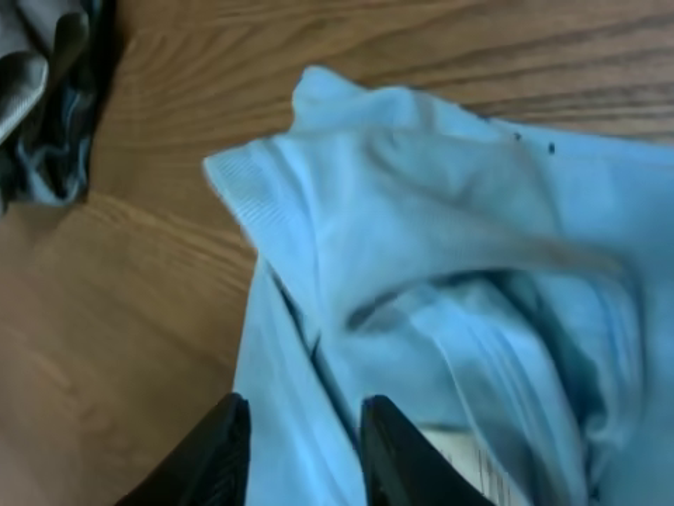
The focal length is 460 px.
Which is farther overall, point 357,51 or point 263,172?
point 357,51

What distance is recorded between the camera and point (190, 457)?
0.063 metres

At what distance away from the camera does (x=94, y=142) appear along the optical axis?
364 millimetres

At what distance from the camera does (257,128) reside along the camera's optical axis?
25.3cm

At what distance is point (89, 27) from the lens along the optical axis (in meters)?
0.329

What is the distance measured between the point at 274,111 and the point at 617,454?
0.209 meters

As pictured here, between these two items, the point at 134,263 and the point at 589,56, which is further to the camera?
the point at 134,263

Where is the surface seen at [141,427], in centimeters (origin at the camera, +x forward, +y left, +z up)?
(30.7, 13.6, -12.2)

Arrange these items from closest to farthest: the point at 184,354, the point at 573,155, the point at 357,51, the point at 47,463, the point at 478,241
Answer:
the point at 478,241 → the point at 573,155 → the point at 357,51 → the point at 184,354 → the point at 47,463

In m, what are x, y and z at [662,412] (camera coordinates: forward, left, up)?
(0.141, -0.096, -0.047)

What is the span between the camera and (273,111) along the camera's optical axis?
9.68 inches

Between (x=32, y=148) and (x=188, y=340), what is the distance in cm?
20.4

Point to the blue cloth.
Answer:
(448, 281)

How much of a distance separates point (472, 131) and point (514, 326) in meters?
0.072

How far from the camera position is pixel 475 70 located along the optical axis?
0.183 m

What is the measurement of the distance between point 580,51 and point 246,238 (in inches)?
6.85

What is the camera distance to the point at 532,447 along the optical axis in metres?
0.133

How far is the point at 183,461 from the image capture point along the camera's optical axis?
0.063m
